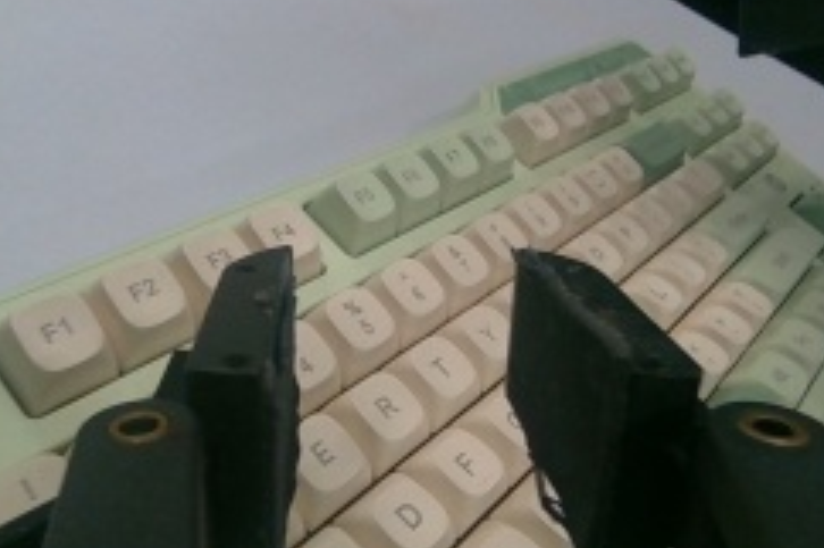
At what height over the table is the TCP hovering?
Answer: The tips are 71 mm up.
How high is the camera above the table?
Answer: It's 147 mm up.
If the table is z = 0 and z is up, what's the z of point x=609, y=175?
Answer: Its height is 34 mm.
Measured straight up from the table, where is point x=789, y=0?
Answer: It's 94 mm up.
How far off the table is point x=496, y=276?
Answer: Its height is 30 mm.
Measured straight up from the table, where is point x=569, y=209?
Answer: It's 34 mm up.
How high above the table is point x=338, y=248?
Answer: Its height is 29 mm.
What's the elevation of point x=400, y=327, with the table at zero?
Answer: It's 31 mm up.
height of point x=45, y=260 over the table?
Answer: Its height is 0 mm.
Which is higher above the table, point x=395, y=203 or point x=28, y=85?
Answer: Point x=395, y=203 is higher.
